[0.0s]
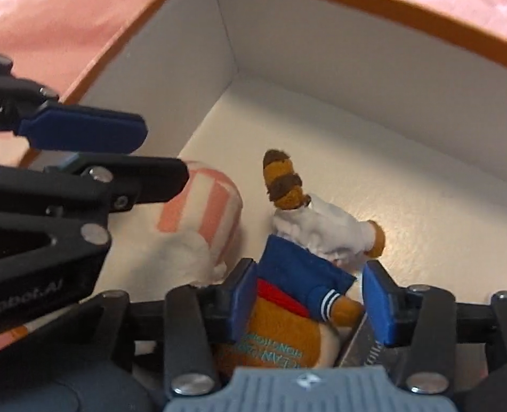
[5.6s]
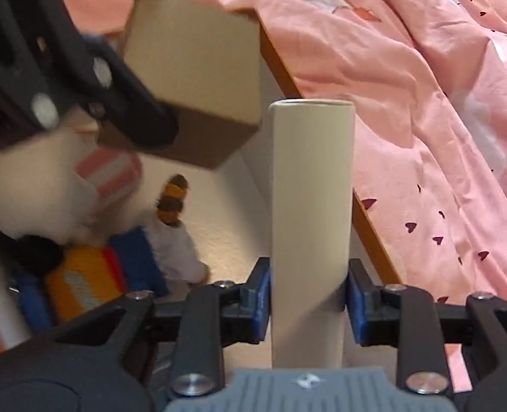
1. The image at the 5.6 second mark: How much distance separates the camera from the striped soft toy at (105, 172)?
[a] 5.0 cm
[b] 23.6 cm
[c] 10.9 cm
[b] 23.6 cm
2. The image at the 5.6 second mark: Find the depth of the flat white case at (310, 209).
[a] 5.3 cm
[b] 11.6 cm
[b] 11.6 cm
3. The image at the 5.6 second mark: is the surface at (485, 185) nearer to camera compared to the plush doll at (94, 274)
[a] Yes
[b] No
[b] No
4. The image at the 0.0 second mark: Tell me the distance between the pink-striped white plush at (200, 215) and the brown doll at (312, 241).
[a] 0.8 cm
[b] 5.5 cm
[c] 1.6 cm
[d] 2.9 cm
[b] 5.5 cm
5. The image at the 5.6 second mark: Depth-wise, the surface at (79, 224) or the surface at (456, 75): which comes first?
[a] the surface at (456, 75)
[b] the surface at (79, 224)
[b] the surface at (79, 224)
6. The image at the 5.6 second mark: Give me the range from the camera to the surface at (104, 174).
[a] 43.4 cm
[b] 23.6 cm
[b] 23.6 cm
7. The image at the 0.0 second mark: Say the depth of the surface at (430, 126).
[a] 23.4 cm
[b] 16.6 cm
[a] 23.4 cm
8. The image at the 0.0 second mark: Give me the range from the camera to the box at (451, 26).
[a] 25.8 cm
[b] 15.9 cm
[b] 15.9 cm
